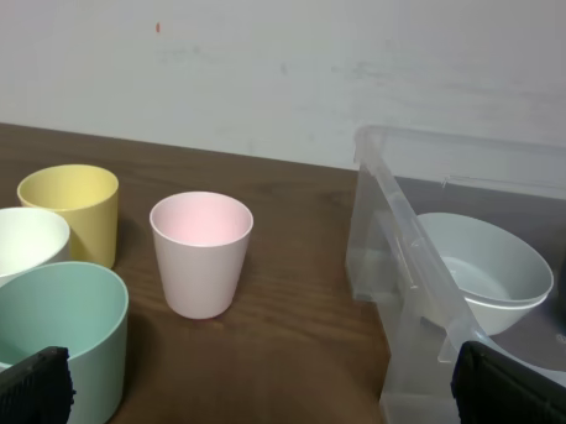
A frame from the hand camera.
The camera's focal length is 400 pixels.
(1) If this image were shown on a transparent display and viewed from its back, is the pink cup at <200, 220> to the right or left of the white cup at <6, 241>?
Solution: left
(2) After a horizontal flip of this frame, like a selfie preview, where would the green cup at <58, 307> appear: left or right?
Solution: right
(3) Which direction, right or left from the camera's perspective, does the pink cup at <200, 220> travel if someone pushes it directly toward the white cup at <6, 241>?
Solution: left
